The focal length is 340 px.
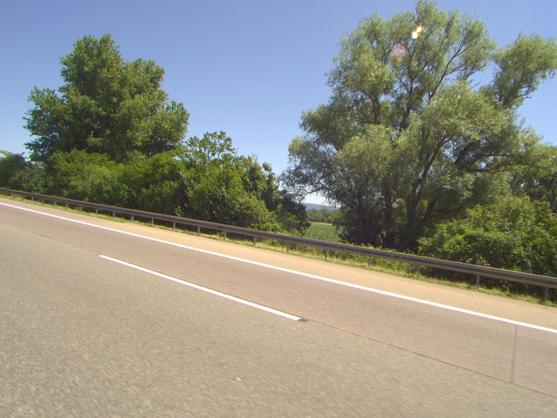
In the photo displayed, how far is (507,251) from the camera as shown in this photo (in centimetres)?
1213

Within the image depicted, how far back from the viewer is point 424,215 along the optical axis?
22.3 meters

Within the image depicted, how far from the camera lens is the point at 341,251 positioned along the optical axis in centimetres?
1423

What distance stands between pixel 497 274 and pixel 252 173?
1528 cm

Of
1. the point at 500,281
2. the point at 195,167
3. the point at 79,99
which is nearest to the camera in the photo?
the point at 500,281

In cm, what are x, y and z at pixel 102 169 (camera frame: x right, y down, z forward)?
(-1566, -335, 3198)

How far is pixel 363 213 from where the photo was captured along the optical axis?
989 inches

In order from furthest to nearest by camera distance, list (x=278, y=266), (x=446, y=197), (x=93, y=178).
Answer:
(x=93, y=178) > (x=446, y=197) > (x=278, y=266)

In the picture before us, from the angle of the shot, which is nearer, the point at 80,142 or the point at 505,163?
the point at 505,163

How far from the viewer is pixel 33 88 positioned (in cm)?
4007

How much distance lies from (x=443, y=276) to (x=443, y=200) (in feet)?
30.9

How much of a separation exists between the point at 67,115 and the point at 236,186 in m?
32.7

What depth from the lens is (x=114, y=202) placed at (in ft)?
87.7

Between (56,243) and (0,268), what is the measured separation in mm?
4020

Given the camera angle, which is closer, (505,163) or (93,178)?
(505,163)

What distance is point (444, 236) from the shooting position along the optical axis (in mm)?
14224

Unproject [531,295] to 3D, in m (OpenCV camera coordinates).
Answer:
(8.82, 2.91, 11.34)

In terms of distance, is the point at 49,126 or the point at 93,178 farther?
the point at 49,126

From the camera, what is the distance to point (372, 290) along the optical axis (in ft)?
29.5

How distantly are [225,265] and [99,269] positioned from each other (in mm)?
3216

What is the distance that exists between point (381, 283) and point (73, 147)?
4294 cm

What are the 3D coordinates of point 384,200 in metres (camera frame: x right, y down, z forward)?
(7.69, -0.60, 24.37)

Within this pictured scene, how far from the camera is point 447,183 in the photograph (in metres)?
18.0
